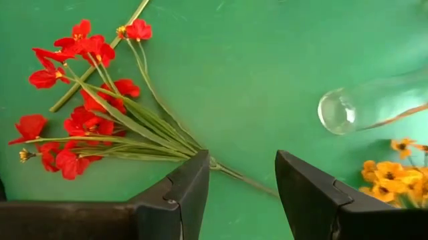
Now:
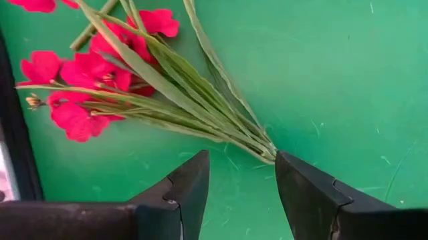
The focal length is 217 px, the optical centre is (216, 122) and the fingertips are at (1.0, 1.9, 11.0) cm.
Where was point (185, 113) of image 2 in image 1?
[153, 144]
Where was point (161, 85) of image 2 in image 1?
[137, 127]
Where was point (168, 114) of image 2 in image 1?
[142, 146]
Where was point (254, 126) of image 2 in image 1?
[200, 148]
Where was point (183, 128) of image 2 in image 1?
[151, 157]
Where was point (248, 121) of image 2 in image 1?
[195, 145]
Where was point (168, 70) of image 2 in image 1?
[139, 118]
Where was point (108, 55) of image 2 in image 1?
[97, 112]
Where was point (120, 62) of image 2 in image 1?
[107, 115]
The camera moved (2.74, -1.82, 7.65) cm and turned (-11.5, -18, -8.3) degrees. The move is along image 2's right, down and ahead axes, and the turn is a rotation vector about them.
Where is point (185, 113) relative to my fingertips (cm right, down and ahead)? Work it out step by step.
Same point in image 1: (153, 144)
Lens distortion: small
Corrected for the turn = (153, 144) rotated by (11.5, 18, 8.3) degrees = (223, 96)
Shift in x = 223 - 185 = 38 px
Pixels from centre = 223 - 216 = 7 px
Depth = (focal length * move right - pixels from centre * move ahead) / shift = (217 * 2.74 - 7 * 7.65) / 38 = (594.58 - 53.55) / 38 = 541.03 / 38 = 14.2 cm
Right of the camera = (x - centre x) * depth / focal length = (185 - 216) * 14.2 / 217 = -2.0 cm
Down from the camera = (y - centre y) * depth / focal length = (113 - 122) * 14.2 / 217 = -0.6 cm
From the fingertips = (right, down, depth) - fingertips = (-2.0, -0.6, 14.2) - (1.0, 1.9, 11.0) = (-3.0, -2.5, 3.2) cm
Between the fingers? no
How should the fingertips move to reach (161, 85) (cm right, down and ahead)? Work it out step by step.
Same point in image 1: (137, 127)
Lens distortion: small
Corrected for the turn = (137, 127) rotated by (11.5, 18, 8.3) degrees = (211, 78)
Shift in x = 211 - 161 = 50 px
Pixels from centre = 211 - 216 = -5 px
Depth = (focal length * move right - pixels from centre * move ahead) / shift = (217 * 2.74 - (-5) * 7.65) / 50 = (594.58 - (-38.25)) / 50 = 632.83 / 50 = 12.7 cm
Right of the camera = (x - centre x) * depth / focal length = (161 - 216) * 12.7 / 217 = -3.2 cm
Down from the camera = (y - centre y) * depth / focal length = (85 - 122) * 12.7 / 217 = -2.2 cm
From the fingertips = (right, down, depth) - fingertips = (-3.2, -2.2, 12.7) - (1.0, 1.9, 11.0) = (-4.2, -4.1, 1.7) cm
Between the fingers? no
